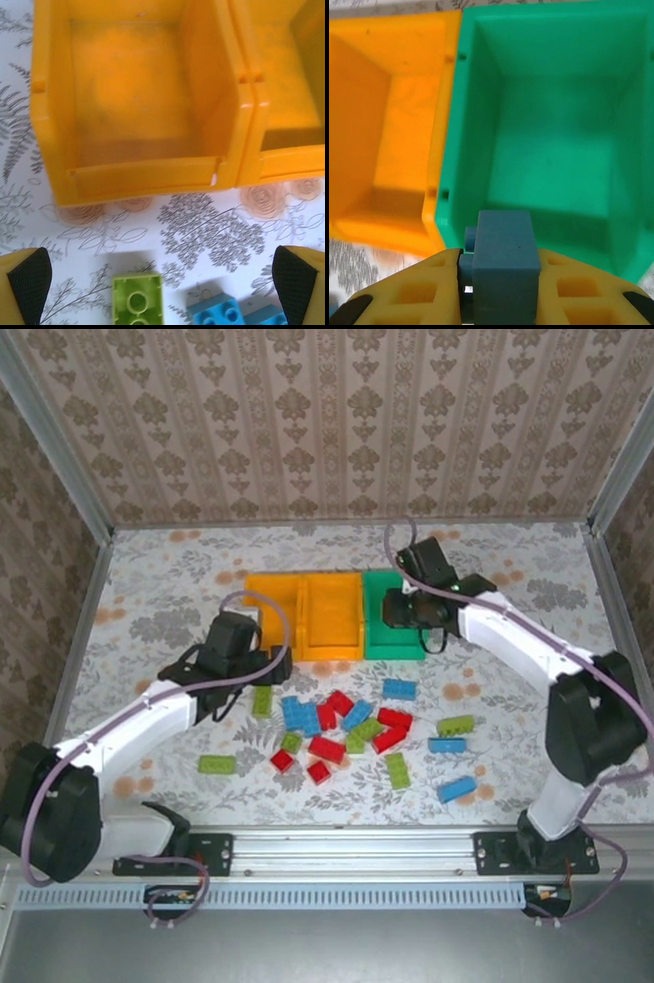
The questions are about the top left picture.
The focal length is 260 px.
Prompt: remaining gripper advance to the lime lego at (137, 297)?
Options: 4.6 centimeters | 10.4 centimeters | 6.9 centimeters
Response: 4.6 centimeters

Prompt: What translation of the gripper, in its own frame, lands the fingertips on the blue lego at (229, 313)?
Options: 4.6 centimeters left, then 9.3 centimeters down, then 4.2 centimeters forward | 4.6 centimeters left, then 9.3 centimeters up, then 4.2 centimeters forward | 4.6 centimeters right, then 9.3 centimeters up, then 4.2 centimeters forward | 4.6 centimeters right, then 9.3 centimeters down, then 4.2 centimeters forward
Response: 4.6 centimeters right, then 9.3 centimeters down, then 4.2 centimeters forward

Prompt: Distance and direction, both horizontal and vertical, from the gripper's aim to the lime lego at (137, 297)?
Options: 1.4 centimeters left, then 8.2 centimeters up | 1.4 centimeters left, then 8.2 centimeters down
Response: 1.4 centimeters left, then 8.2 centimeters down

